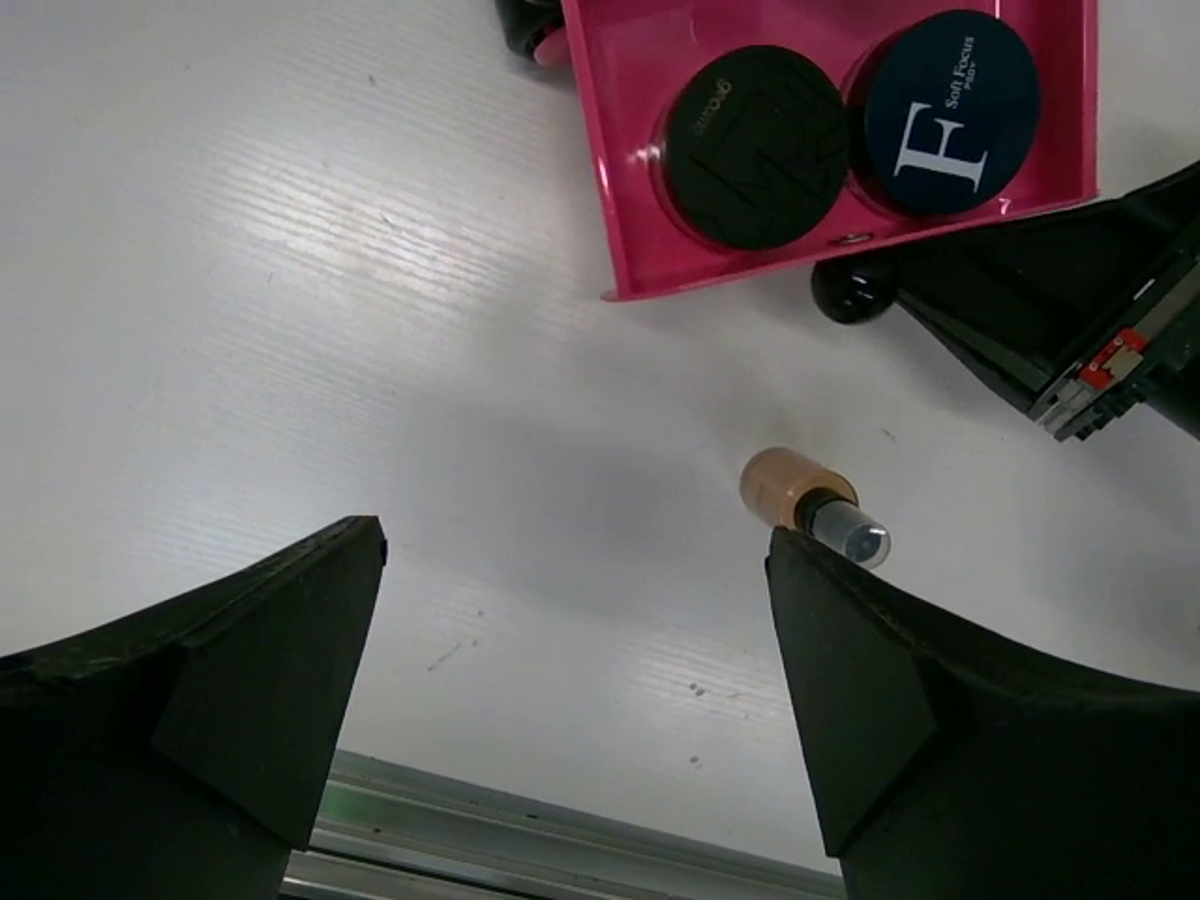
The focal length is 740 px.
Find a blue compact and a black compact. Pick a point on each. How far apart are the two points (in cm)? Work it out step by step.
Blue compact: at (938, 117), depth ≈ 24.8 cm
Black compact: at (749, 143), depth ≈ 24.0 cm
Gap in the image plane ≈ 6.8 cm
Depth gap = 24.8 - 24.0 = 0.8 cm
Total distance = √(gap in the image plane² + depth gap²) = √(6.8² + 0.8²) = 6.8 cm
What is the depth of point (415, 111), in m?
0.305
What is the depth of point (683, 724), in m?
0.380
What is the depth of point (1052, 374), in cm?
24.1
